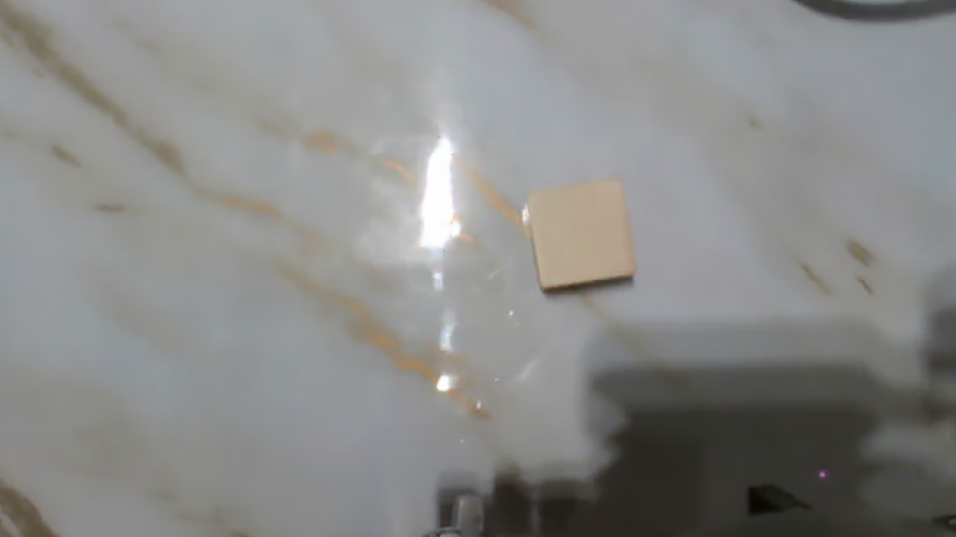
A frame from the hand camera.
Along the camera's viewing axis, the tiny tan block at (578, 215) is 24.2 centimetres out.
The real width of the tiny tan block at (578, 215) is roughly 3.0 centimetres.
